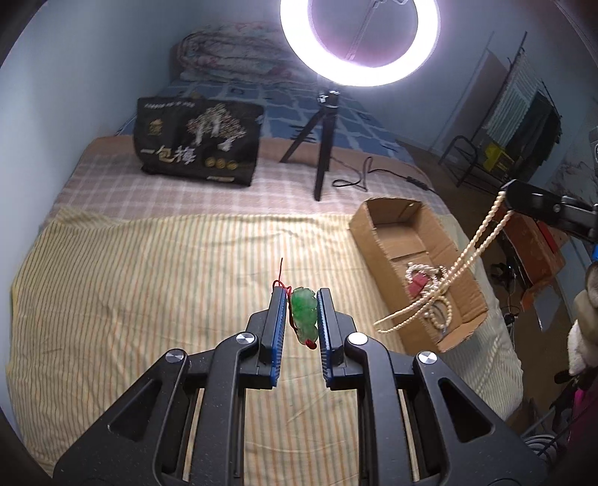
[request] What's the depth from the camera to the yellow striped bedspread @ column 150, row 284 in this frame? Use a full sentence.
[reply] The camera sees the yellow striped bedspread @ column 150, row 284 at a depth of 9.6 inches.
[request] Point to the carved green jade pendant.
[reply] column 305, row 313
